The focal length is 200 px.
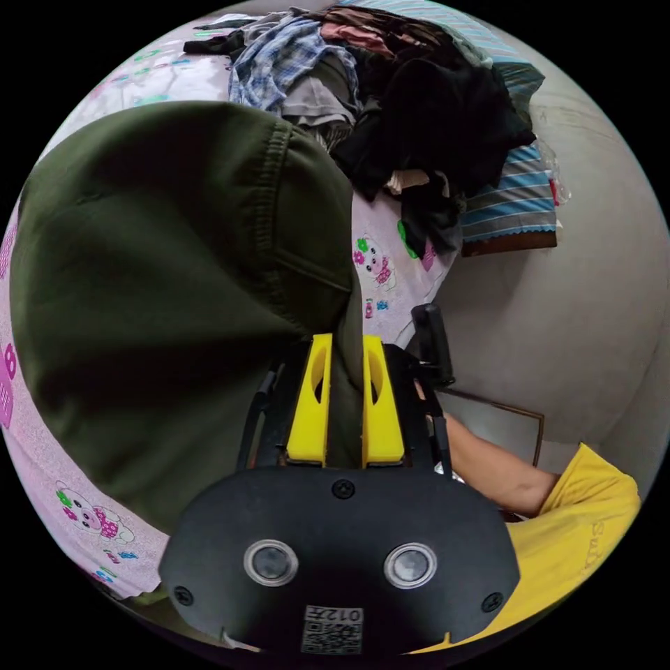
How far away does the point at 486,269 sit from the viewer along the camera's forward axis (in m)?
1.450

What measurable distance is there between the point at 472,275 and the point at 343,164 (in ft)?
5.963

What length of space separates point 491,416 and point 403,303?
2595 mm

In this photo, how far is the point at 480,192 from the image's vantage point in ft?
2.432

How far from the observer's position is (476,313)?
1742 millimetres

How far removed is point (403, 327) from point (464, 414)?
266.7 centimetres

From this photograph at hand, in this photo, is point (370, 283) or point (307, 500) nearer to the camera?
point (307, 500)

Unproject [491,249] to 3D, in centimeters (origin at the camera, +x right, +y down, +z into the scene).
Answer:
(97.9, -58.2, 92.9)

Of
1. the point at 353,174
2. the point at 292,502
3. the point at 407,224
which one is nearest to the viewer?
the point at 292,502

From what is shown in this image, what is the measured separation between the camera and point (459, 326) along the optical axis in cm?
198.2

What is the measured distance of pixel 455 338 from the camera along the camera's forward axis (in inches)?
83.15

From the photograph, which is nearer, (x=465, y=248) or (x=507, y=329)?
(x=465, y=248)

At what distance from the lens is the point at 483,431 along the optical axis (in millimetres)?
2058

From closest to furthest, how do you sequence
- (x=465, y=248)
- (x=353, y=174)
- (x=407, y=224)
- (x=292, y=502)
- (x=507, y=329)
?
(x=292, y=502)
(x=353, y=174)
(x=407, y=224)
(x=465, y=248)
(x=507, y=329)

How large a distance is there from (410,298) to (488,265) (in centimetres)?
157.2

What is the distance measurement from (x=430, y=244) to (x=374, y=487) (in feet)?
2.819

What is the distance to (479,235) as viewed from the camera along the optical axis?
3.016ft

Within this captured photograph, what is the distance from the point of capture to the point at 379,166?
0.375 m

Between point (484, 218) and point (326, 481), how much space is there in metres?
1.411

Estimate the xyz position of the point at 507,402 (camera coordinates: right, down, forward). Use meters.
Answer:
(2.181, 0.777, 1.873)

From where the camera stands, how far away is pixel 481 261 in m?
1.442

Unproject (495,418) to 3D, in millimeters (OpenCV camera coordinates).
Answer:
(2069, 997, 1933)

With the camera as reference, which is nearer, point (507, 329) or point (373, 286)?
point (373, 286)
